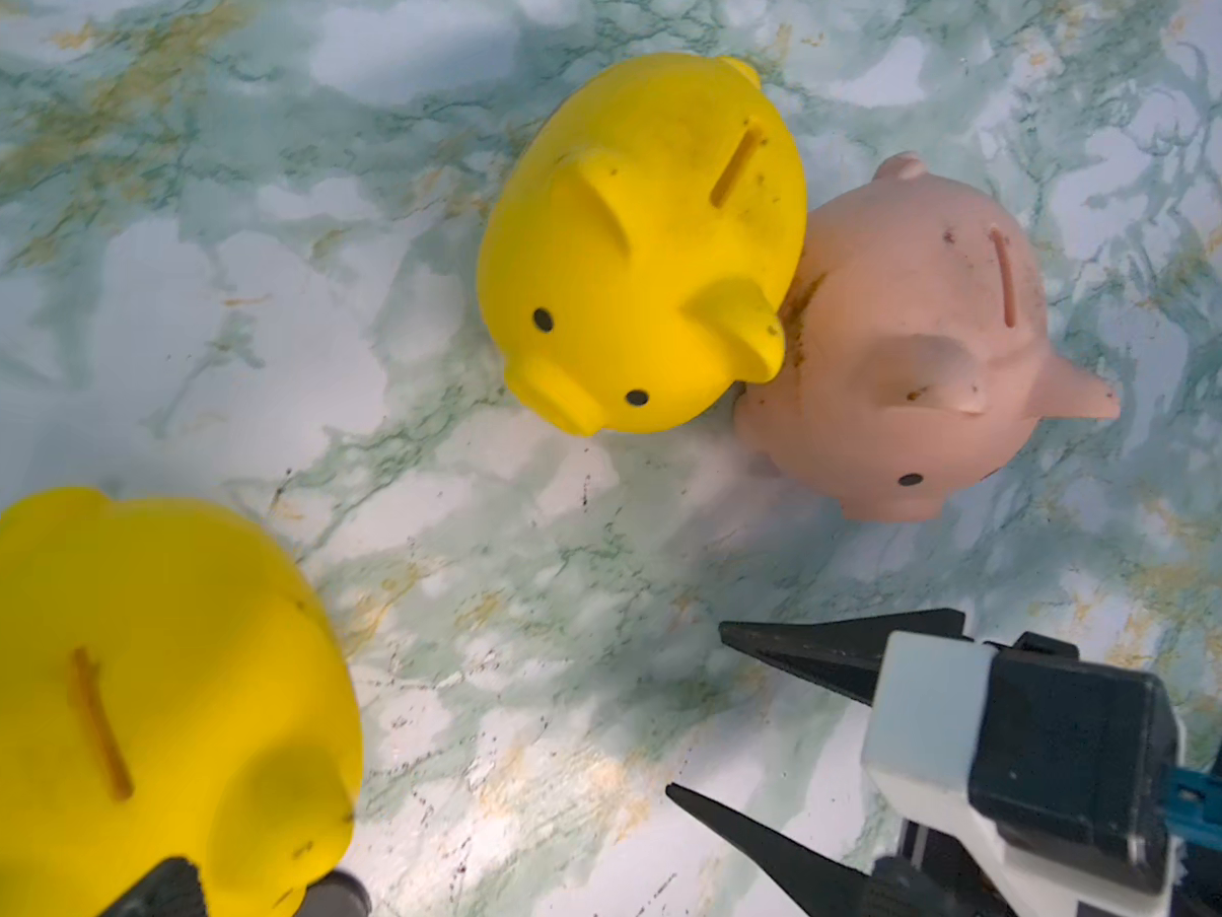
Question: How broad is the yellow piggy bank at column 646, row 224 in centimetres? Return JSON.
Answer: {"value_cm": 9.7}

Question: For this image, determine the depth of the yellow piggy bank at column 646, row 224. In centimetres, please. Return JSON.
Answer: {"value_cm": 18.1}

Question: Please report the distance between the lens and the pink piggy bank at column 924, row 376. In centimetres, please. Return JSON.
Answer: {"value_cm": 21.0}

